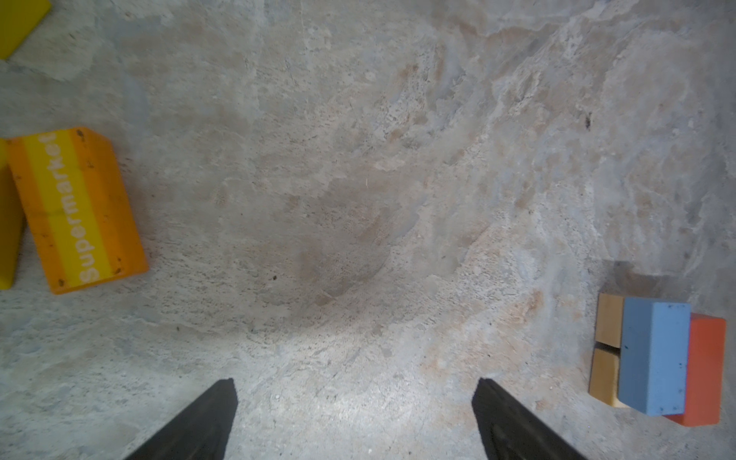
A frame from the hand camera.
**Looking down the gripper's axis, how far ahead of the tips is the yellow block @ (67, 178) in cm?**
4.1 cm

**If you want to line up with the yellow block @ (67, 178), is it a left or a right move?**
left

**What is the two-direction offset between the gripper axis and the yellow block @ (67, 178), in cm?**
left 11.2 cm, up 6.5 cm

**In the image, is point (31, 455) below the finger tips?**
yes

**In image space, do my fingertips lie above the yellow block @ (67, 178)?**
no

